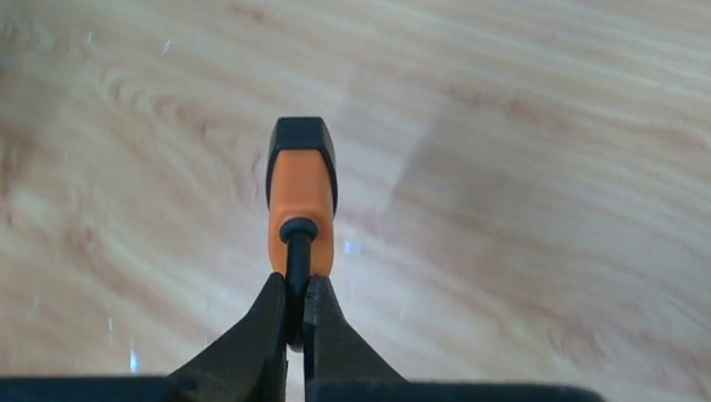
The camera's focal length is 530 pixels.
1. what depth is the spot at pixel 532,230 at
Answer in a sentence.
I'd say 234 mm.
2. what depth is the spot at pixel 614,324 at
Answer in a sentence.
I'd say 221 mm.
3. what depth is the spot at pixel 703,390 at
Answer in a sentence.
I'd say 210 mm.
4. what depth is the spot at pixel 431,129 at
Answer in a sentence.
I'd say 251 mm.
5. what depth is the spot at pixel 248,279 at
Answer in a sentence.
I'd say 283 mm.
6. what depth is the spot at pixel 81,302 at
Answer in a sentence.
I'd say 327 mm.
